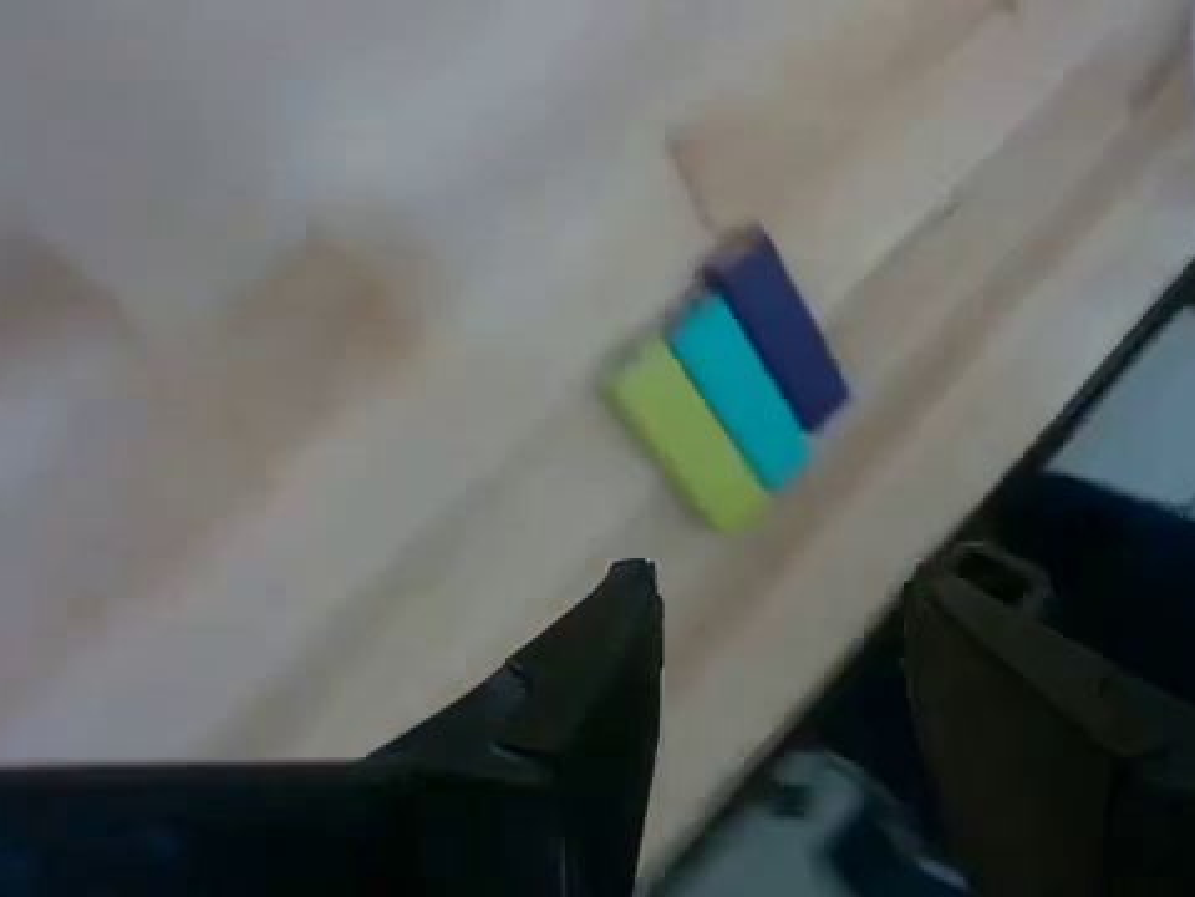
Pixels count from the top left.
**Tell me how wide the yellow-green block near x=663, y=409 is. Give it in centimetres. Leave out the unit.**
2.5

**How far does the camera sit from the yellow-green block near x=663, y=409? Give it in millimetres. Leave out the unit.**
266

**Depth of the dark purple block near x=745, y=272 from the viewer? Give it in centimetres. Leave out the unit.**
26.5

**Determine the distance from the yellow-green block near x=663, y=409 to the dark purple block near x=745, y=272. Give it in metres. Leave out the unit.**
0.052

